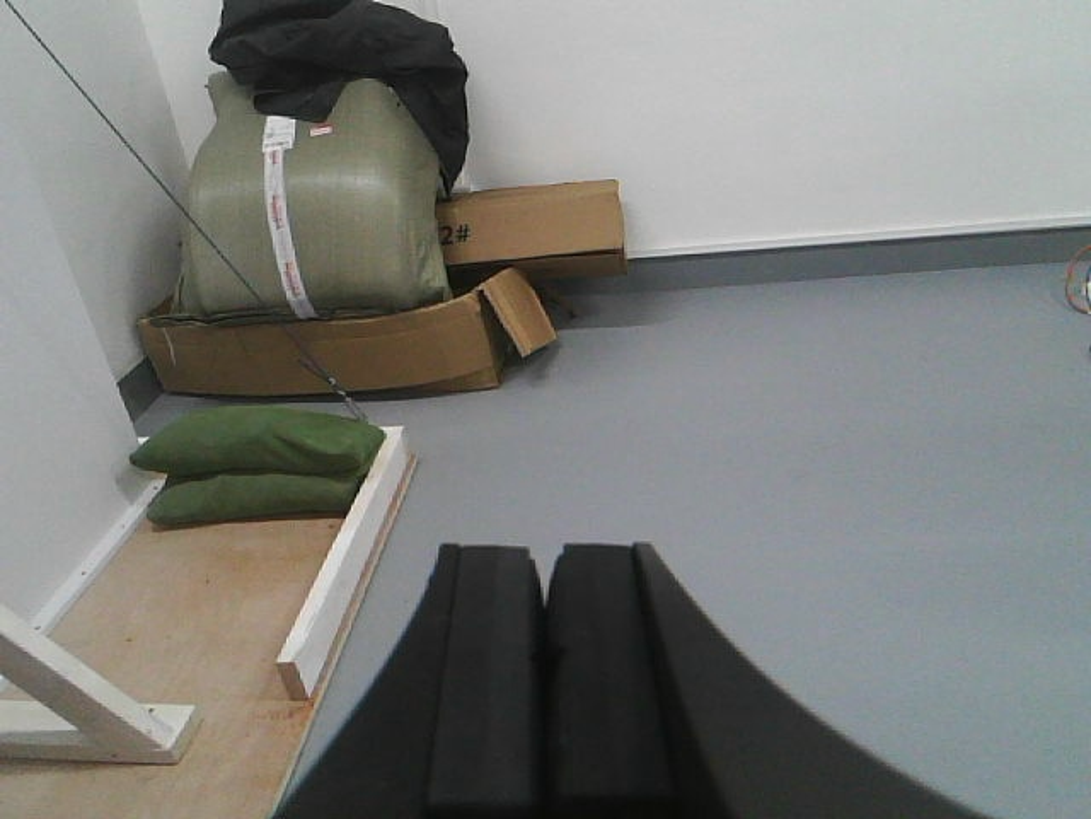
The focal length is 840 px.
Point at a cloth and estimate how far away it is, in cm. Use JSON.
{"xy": [294, 50], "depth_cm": 195.7}
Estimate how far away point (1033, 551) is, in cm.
136.7
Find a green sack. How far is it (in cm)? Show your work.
Location: (225, 439)
Edges: (145, 442), (384, 439)
Apparent size = sqrt((384 - 145)**2 + (442 - 439)**2) = 239 px
True size ~ 46.1 cm
Distance = focal length * true size / apparent size = 840 * 46.1 / 239 = 162.0 cm
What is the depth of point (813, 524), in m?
1.49
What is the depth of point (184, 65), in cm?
233.2
